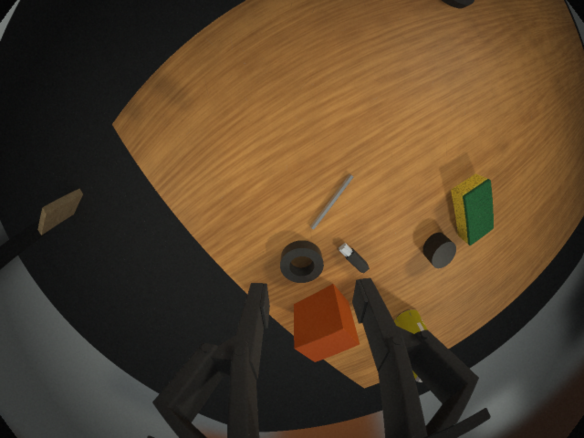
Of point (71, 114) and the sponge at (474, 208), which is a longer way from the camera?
Point (71, 114) lies farther out.
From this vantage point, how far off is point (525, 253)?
Looks like 30.3 cm.
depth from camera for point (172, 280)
Close to 137.3 cm.
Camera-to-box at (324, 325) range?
Looks like 25.4 cm.
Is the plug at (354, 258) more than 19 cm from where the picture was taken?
Yes.
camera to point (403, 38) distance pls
Somewhere near 17.2 cm.
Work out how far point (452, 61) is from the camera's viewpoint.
Roughly 17.6 cm.
